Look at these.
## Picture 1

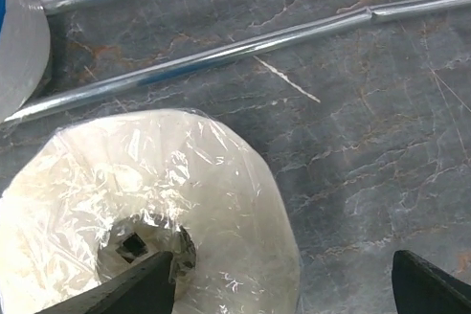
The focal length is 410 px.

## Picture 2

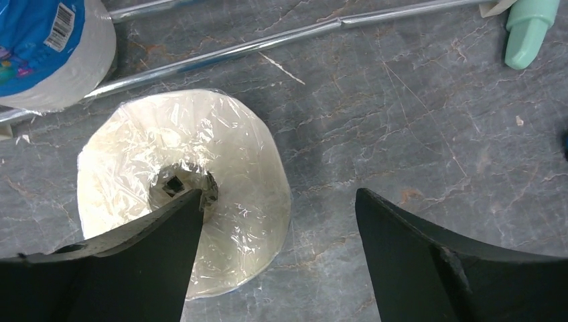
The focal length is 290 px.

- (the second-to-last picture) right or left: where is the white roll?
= left
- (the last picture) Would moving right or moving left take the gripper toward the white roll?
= left
